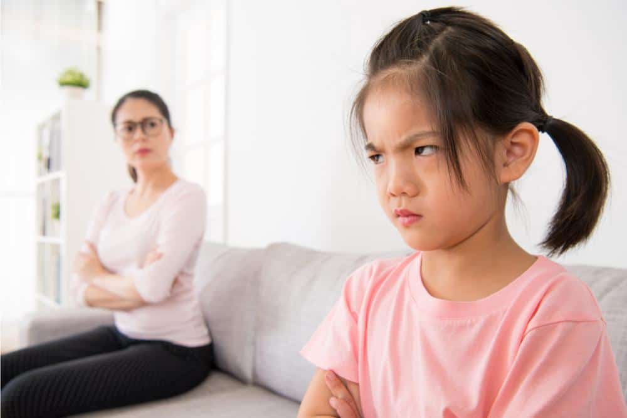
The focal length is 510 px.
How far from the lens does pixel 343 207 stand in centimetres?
177

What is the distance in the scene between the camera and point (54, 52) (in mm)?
4027

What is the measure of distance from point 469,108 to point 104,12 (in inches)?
164

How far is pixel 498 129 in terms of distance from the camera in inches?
25.9

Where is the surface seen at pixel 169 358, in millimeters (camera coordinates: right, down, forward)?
(-428, 444, 1509)

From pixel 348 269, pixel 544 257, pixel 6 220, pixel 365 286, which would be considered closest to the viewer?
pixel 544 257

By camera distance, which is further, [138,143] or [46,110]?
[46,110]

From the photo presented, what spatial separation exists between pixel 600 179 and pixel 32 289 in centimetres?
405

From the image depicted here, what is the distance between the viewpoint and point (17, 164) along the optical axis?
3875mm

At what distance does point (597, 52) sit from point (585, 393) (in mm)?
812

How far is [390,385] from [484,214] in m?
0.28

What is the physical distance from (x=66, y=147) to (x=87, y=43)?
1.43 metres

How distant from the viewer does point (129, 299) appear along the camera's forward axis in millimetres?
1568

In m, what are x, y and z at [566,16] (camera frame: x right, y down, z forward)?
(0.58, -0.44, 1.16)

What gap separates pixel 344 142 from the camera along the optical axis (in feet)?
5.72

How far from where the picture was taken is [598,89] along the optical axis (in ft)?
3.58

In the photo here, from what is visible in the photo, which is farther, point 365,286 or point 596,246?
point 596,246

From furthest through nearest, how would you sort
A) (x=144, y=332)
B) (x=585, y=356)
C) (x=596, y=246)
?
(x=144, y=332), (x=596, y=246), (x=585, y=356)

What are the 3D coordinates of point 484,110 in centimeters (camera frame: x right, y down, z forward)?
(22, -13, 65)

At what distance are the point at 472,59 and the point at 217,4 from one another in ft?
8.11

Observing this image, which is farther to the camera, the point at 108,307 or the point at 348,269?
the point at 108,307

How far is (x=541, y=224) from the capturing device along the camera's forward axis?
3.96 ft

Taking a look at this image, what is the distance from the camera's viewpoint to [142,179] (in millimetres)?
1820
